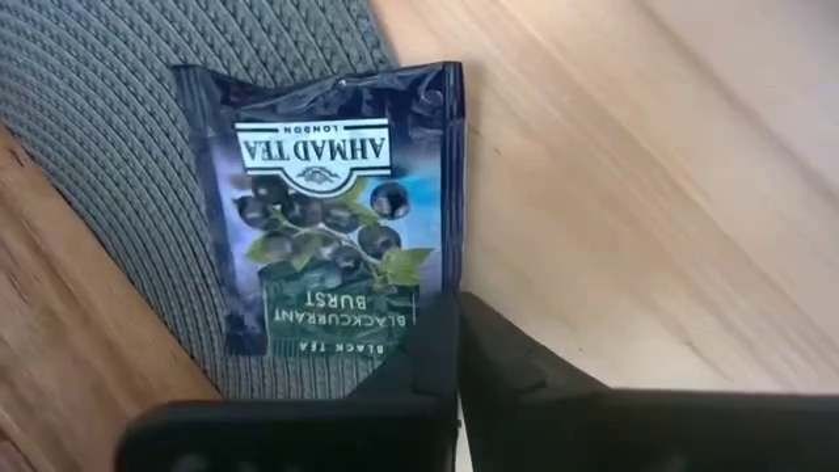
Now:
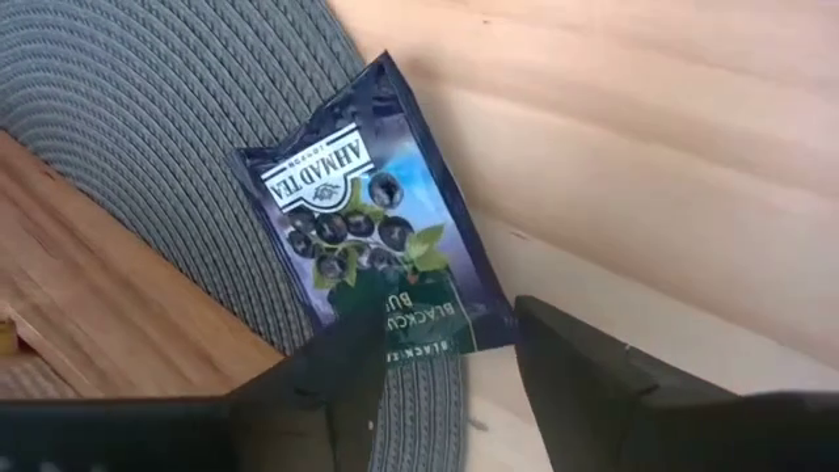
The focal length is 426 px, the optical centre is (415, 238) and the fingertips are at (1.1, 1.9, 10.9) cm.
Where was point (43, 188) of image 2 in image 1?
[11, 180]
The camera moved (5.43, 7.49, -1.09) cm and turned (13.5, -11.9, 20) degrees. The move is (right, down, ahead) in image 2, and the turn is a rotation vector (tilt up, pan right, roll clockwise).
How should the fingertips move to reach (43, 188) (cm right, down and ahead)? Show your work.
Same point in image 1: (11, 180)
Lens distortion: small
Corrected for the turn = (11, 180) rotated by (-13.5, 11.9, -20) degrees = (163, 391)
Disparity in y = 391 - 188 = 203 px
Pixels from centre = 391 - 238 = 153 px
Depth = (focal length * move down - pixels from centre * move ahead) / disparity = (426 * 7.49 - 153 * (-1.09)) / 203 = (3190.74 - (-166.77)) / 203 = 3357.51 / 203 = 16.5 cm
Right of the camera ~ -14.6 cm
Down from the camera ~ -2.0 cm
Offset = (right, down, depth) - fingertips = (-14.6, -2.0, 16.5) - (1.1, 1.9, 10.9) = (-15.7, -3.9, 5.6) cm
Between the fingers? no
